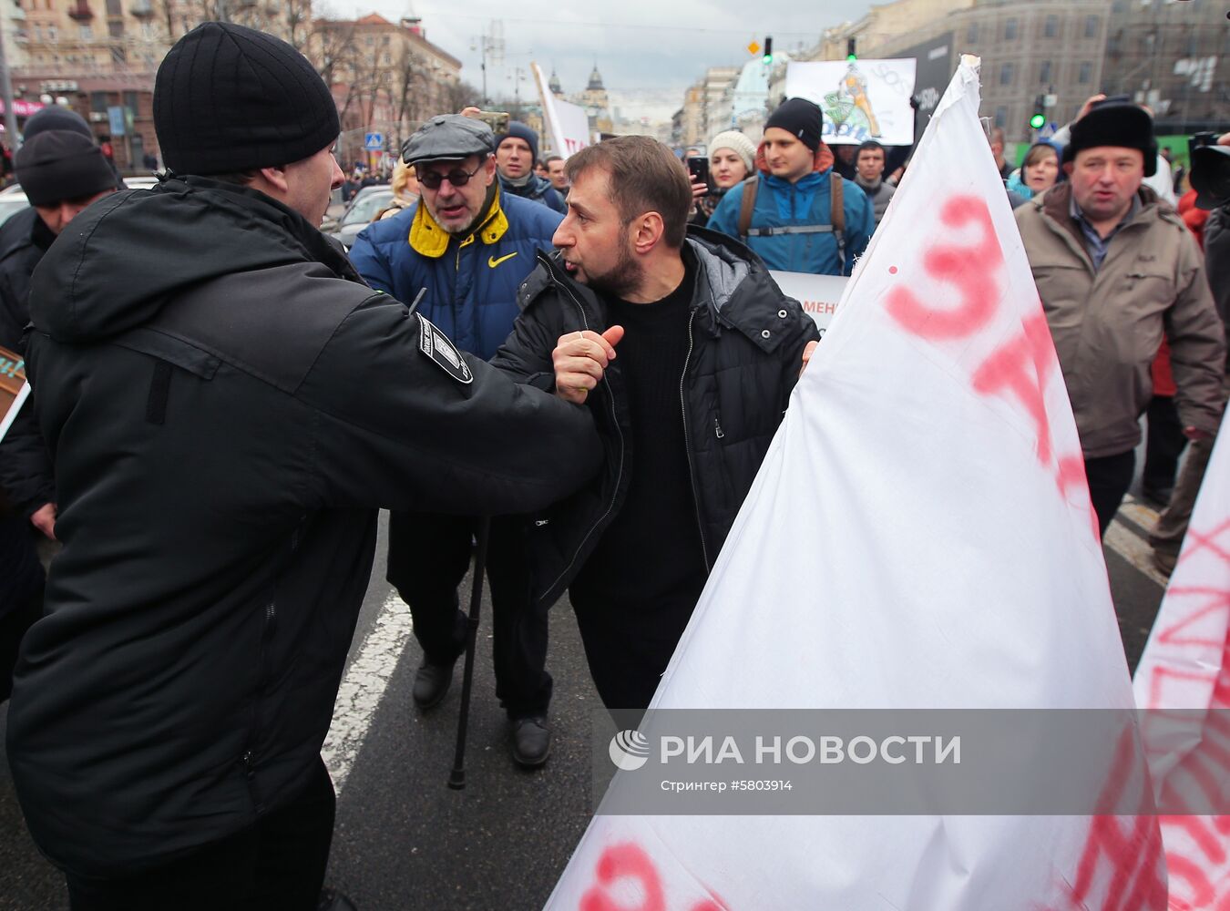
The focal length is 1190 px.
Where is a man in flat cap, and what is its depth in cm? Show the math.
Location: (478, 316)
Edges: (449, 115), (518, 763)
Size in pixels = sqrt((518 - 449)^2 + (763 - 115)^2) = 652 px
Actual size ≈ 182.8 cm
Distance = focal length * actual size / size in pixels = 1190 * 182.8 / 652 = 333.6 cm
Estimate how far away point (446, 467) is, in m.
2.046
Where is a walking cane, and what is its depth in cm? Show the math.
Location: (469, 650)
Edges: (456, 788), (486, 516)
Size in pixels = sqrt((486 - 456)^2 + (788 - 516)^2) = 274 px
Actual size ≈ 66.3 cm
Distance = focal length * actual size / size in pixels = 1190 * 66.3 / 274 = 287.9 cm
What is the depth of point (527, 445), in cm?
213.0
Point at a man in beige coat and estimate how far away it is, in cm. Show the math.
Location: (1120, 295)
Edges: (1097, 107), (1104, 531)
Size in pixels = sqrt((1104 - 1097)^2 + (531 - 107)^2) = 424 px
Actual size ≈ 121.4 cm
Distance = focal length * actual size / size in pixels = 1190 * 121.4 / 424 = 340.7 cm
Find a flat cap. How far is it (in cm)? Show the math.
Location: (449, 139)
Edges: (401, 148), (494, 133)
Size in pixels = sqrt((494 - 401)^2 + (148 - 133)^2) = 94 px
Actual size ≈ 25.5 cm
Distance = focal length * actual size / size in pixels = 1190 * 25.5 / 94 = 322.8 cm
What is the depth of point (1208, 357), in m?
3.418
